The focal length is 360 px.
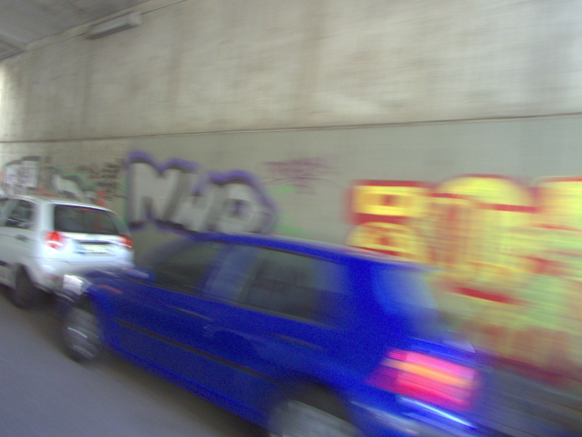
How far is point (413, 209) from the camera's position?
4.12 meters

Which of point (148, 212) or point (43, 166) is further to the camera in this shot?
point (43, 166)

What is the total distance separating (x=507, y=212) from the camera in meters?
3.67

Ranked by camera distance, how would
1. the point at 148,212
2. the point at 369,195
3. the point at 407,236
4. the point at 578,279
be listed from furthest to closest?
the point at 148,212, the point at 369,195, the point at 407,236, the point at 578,279

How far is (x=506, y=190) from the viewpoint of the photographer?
3689mm

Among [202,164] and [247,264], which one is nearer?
[247,264]

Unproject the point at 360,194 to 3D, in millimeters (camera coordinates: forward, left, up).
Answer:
(4436, -850, 286)

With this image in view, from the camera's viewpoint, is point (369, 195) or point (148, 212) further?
point (148, 212)

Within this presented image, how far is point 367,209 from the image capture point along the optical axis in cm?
439

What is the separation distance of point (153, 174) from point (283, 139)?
2.80 metres

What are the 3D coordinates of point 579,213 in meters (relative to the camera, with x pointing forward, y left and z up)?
(3.38, -2.65, 0.05)

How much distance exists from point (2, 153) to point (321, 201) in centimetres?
1004

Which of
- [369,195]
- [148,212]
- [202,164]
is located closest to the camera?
[369,195]

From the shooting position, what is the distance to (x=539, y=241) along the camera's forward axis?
3505 millimetres

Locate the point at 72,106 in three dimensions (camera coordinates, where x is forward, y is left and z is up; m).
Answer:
(8.09, 4.96, 2.44)

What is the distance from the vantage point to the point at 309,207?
4783 mm

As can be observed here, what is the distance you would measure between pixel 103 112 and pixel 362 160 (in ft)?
19.0

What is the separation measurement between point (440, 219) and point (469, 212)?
0.28 m

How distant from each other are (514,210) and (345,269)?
7.59 feet

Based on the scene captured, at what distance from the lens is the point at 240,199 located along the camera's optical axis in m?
5.36

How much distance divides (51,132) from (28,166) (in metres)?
1.24

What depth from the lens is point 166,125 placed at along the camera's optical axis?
6.40 metres

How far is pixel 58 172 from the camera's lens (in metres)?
8.24
